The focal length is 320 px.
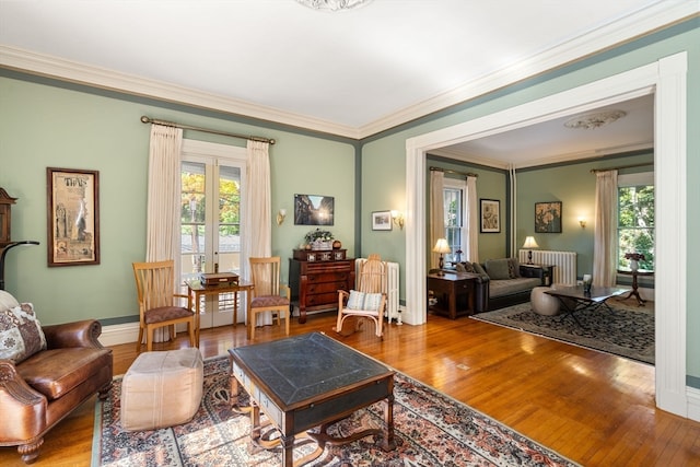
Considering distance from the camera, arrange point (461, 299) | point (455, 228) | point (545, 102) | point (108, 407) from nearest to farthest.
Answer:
point (108, 407), point (545, 102), point (461, 299), point (455, 228)

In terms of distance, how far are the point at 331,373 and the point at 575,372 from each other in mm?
2763

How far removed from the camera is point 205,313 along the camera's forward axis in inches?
182

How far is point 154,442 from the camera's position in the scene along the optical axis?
2.13m

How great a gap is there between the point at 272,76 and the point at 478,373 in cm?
409

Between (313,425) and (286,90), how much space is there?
3995 millimetres

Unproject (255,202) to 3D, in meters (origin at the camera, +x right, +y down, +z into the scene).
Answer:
(-1.44, -0.47, 4.82)

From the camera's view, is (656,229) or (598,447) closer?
(598,447)

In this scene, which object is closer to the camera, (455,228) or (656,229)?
(656,229)

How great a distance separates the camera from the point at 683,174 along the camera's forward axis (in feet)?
8.14

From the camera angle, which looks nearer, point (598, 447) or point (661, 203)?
point (598, 447)

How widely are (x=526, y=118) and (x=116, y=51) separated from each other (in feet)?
14.7

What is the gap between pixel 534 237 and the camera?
26.5ft

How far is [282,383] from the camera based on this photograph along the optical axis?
74.0 inches

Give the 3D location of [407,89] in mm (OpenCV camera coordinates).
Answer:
(771, -1939, 4258)

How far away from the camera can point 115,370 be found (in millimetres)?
3234

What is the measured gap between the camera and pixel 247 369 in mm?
2088

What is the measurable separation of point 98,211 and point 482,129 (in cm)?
481

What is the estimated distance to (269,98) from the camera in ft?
15.1

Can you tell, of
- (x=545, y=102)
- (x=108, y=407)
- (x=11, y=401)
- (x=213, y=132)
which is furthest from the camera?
(x=213, y=132)

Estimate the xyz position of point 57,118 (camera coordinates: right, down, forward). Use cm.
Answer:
(-335, -131, 363)

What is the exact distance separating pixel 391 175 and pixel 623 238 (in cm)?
554

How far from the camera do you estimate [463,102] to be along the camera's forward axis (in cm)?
416
